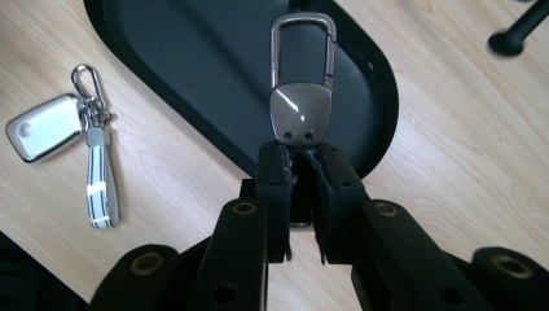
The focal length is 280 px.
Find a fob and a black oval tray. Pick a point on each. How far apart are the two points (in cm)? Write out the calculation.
Fob: at (42, 126), depth ≈ 23.9 cm
Black oval tray: at (196, 66), depth ≈ 25.4 cm
Offset across the image ≈ 14.0 cm
Depth offset = 25.4 - 23.9 = 1.5 cm
Total distance = √(offset across the image² + depth offset²) = √(14.0² + 1.5²) = 14.1 cm
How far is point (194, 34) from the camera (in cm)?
25.2
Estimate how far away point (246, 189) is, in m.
0.093
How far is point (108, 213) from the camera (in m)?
0.241
